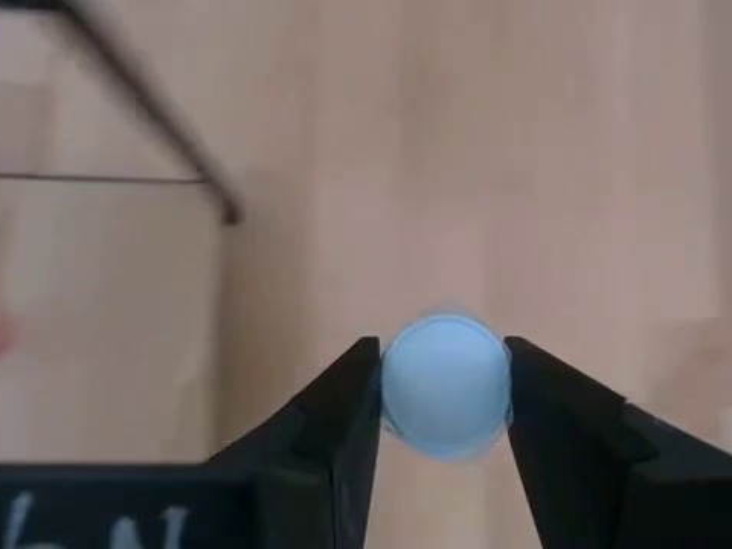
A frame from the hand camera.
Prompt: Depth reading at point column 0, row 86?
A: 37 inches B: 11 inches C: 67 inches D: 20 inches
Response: B

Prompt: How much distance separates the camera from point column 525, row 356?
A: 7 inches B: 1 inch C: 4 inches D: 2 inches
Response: C

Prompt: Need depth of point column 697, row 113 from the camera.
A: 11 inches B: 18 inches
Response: A

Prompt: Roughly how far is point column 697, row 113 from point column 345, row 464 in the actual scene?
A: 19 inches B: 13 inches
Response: B

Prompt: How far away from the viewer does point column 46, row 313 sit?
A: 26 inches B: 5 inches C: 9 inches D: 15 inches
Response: C

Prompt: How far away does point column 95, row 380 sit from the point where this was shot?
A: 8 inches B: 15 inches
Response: A

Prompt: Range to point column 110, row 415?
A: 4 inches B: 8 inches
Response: B

